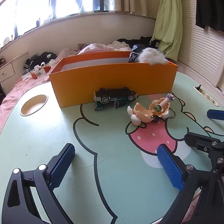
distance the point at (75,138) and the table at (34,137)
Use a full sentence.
Between the point at (75,138) and the table at (34,137), the distance is 7.2 centimetres.

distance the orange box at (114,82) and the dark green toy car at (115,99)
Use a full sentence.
Between the orange box at (114,82) and the dark green toy car at (115,99), the distance is 3.0 centimetres.

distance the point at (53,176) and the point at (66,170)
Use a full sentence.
Between the point at (53,176) and the point at (66,170), the distance is 2.5 centimetres.

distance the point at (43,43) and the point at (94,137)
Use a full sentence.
Between the point at (43,43) and the point at (94,137), the distance is 155.0 centimetres.

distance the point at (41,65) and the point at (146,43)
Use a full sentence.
Between the point at (41,65) and the point at (146,43), the distance is 121.1 centimetres.

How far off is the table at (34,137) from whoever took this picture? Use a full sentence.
Along the camera's viewing axis, the table at (34,137) is 12.8 centimetres out.

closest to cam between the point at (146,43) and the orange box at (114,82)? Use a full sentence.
Between the point at (146,43) and the orange box at (114,82), the one that comes first in depth is the orange box at (114,82).

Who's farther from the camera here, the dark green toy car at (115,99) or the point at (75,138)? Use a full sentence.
In this photo, of the dark green toy car at (115,99) and the point at (75,138), the more distant one is the dark green toy car at (115,99).

